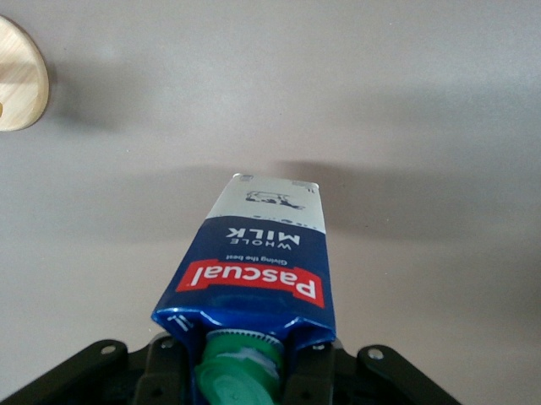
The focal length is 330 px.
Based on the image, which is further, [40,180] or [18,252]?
[18,252]

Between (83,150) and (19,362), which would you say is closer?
(83,150)

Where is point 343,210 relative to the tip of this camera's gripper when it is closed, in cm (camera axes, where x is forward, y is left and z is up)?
(23.1, -9.5, 5.7)

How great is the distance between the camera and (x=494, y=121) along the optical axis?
13.61 inches

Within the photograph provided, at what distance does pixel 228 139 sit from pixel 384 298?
0.283 metres

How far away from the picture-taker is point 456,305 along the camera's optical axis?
417 mm

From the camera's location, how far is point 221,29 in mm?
347

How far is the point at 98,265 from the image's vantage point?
18.14 inches

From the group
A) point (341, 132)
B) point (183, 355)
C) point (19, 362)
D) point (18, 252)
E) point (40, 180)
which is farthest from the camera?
point (19, 362)

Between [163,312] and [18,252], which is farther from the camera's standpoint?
[18,252]

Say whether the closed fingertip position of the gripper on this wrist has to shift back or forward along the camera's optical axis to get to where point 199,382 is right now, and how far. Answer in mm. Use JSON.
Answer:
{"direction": "back", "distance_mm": 54}

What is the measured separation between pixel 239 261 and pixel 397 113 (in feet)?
0.959

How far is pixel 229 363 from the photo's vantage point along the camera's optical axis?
10.5 cm

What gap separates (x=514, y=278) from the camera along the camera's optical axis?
39.7cm

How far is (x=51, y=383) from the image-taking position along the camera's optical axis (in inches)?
3.66

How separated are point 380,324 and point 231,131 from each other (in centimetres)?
31.9

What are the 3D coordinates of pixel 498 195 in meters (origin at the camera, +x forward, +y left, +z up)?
(0.369, -0.256, 0.012)

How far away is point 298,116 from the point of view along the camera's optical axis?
0.367 metres

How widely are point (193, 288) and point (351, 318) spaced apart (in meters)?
0.369

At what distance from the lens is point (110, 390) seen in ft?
0.340

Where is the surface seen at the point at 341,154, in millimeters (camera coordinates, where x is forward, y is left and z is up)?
(375, -78, 59)

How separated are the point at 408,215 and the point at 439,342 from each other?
19.0cm

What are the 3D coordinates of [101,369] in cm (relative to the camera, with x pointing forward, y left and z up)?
(10.1, 5.3, -5.1)

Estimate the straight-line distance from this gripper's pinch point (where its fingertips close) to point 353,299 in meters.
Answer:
0.298

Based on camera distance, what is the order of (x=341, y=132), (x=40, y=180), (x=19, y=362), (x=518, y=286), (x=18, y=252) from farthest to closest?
(x=19, y=362) > (x=18, y=252) > (x=40, y=180) > (x=518, y=286) > (x=341, y=132)

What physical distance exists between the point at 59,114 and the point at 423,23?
0.424 metres

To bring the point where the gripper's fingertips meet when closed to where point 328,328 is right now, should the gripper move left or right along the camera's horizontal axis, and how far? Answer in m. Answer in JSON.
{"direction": "right", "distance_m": 0.029}
